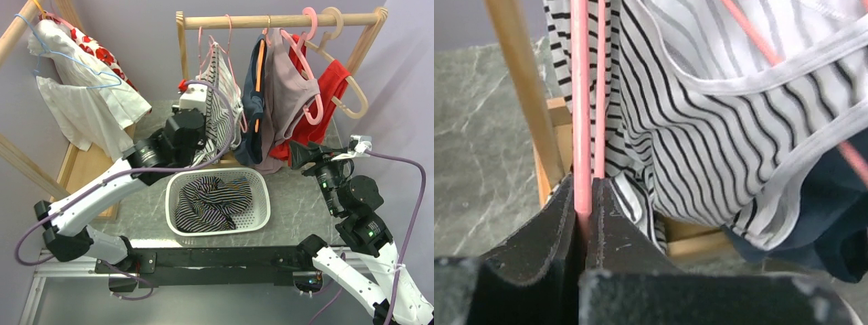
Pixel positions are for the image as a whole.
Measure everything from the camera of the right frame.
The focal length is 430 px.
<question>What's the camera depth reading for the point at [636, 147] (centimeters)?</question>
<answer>about 42.5 cm</answer>
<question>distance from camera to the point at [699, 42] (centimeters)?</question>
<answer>about 28.8 cm</answer>
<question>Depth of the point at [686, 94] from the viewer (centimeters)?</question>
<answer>about 29.5 cm</answer>
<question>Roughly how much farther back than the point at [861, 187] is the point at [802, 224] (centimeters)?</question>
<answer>about 5.3 cm</answer>
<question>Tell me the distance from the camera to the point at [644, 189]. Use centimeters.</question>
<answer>about 48.1 cm</answer>
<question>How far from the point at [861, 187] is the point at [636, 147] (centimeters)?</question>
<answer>about 21.5 cm</answer>
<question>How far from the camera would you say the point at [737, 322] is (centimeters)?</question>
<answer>about 3.2 cm</answer>
